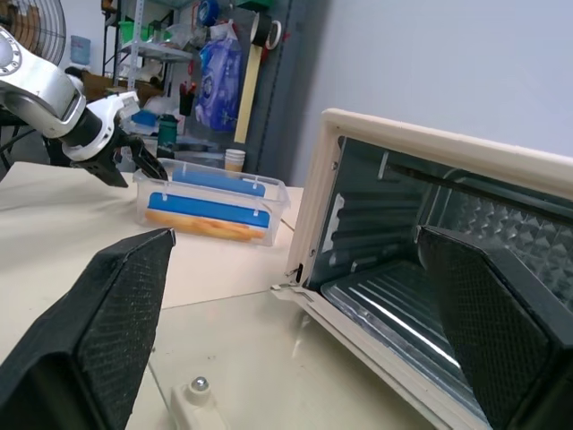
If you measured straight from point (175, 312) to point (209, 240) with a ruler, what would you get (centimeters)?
17.6 centimeters

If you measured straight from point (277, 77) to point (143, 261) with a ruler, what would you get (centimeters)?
106.2 centimeters

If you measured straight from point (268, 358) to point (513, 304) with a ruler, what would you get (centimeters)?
24.1 centimeters

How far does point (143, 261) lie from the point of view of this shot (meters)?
0.080 meters

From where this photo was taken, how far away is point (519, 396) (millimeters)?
61 millimeters

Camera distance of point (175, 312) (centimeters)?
31.6 centimeters

